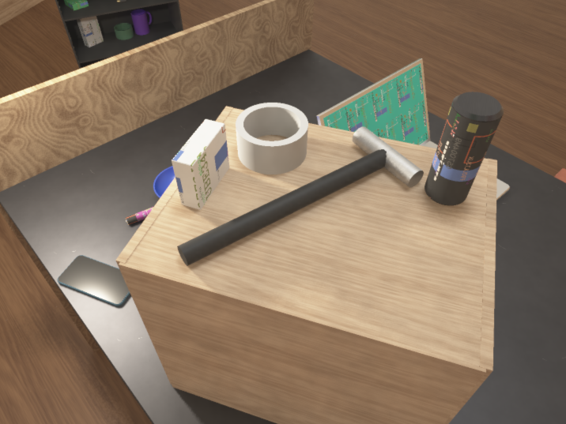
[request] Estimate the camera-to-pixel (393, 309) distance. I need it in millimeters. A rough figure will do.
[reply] 468 mm
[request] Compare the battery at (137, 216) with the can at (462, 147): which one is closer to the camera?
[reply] the can
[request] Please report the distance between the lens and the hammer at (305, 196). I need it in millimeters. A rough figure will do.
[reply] 548 mm
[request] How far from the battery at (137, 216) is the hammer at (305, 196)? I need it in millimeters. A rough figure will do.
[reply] 572 mm
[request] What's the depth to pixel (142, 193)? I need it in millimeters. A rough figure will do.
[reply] 1074 mm
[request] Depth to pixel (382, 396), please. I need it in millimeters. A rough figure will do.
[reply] 529 mm
